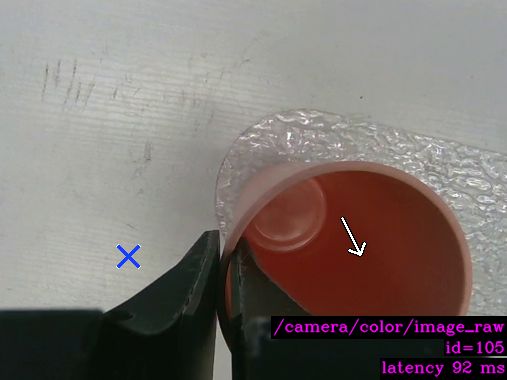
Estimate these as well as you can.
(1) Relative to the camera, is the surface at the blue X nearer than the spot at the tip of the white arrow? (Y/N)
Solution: N
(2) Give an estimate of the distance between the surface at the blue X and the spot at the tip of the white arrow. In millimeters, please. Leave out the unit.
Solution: 151
